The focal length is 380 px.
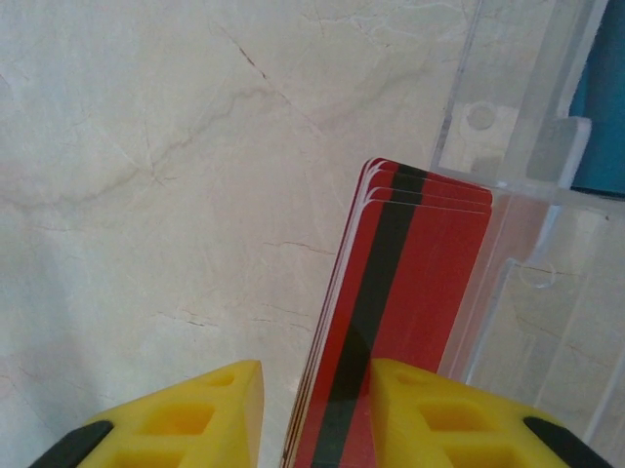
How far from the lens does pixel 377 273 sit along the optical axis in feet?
0.28

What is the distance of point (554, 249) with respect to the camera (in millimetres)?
110

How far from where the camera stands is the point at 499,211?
115 millimetres

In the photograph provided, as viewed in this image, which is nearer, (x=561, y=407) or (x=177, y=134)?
(x=561, y=407)

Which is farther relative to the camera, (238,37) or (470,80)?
(238,37)

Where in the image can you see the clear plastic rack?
(532, 205)

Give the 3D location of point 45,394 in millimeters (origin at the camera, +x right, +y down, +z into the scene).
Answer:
(-161, 98, 234)

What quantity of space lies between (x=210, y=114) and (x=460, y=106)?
96 millimetres

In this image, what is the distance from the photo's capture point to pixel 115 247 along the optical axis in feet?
0.63

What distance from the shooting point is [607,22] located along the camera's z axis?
10.0cm

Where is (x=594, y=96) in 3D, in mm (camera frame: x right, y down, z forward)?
(77, -38, 102)

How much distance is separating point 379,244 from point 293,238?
6.6 cm

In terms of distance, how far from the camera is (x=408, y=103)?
123 millimetres

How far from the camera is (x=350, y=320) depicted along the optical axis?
0.288ft

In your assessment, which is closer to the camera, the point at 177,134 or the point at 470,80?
the point at 470,80

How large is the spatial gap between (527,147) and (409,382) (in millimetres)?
77

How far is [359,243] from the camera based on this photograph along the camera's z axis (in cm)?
8.2

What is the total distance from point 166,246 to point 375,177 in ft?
0.41
